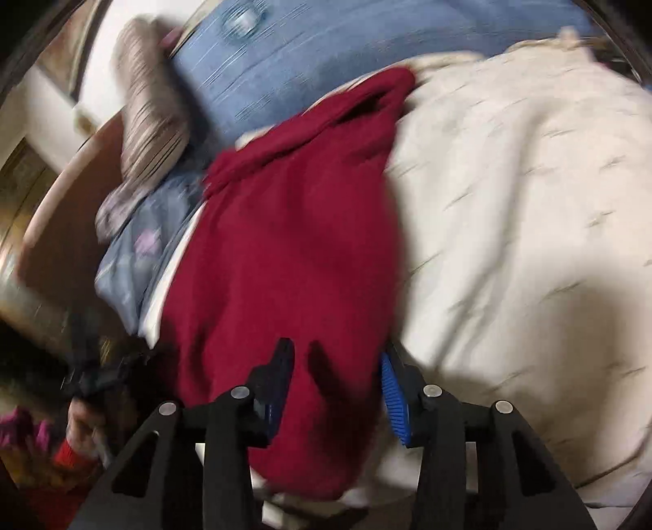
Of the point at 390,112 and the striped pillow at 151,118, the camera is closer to the point at 390,112.
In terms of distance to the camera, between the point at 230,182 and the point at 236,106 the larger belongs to the point at 236,106.
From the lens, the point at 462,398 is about 8.4 cm away.
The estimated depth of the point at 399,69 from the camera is 24.0 cm.
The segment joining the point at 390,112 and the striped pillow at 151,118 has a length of 57.4 cm.
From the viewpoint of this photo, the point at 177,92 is 47.4 cm away.
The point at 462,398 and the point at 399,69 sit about 36.5 cm from each other.
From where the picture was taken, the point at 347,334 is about 11.7 cm away.
